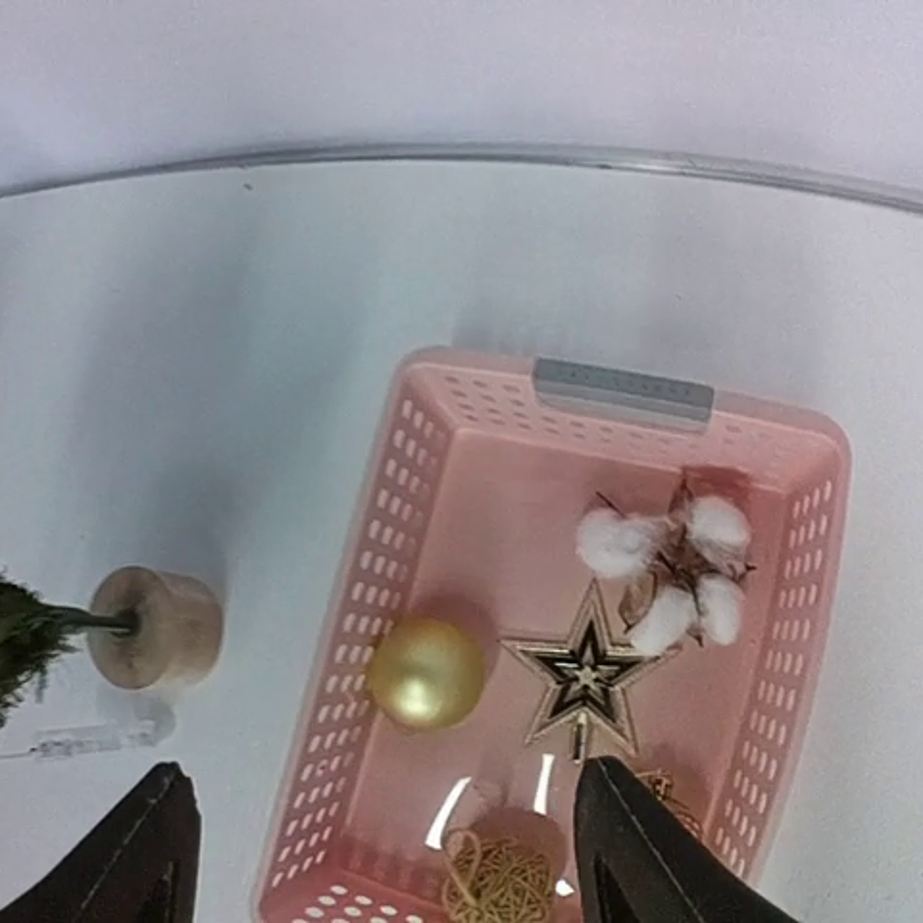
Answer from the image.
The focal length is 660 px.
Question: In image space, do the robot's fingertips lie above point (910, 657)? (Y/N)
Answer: N

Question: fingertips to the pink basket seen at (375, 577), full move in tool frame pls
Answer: left 0.004 metres, down 0.101 metres, forward 0.197 metres

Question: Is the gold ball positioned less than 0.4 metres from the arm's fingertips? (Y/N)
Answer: Y

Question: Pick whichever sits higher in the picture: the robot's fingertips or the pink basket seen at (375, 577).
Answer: the pink basket seen at (375, 577)

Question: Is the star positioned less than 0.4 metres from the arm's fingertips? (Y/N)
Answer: Y

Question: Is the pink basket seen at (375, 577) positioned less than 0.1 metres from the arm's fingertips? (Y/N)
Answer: N

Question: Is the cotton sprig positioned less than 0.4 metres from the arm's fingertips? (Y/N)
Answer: Y

